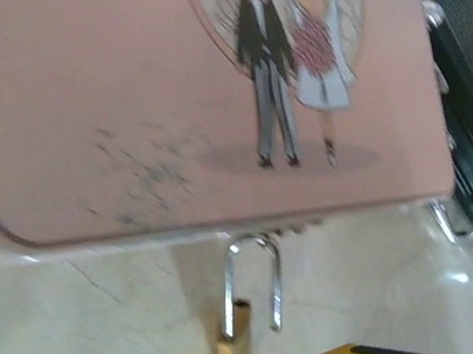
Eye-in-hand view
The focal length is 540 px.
Need the left-right offset of the pink wedding-couple tin seen at 88,19 wrt the fingertips. Just about 4.2 cm to the left.
What up/down adjustment of the end effector, in its own frame, centers it on the pink wedding-couple tin seen at 88,19? A correction of 2.9 cm up.
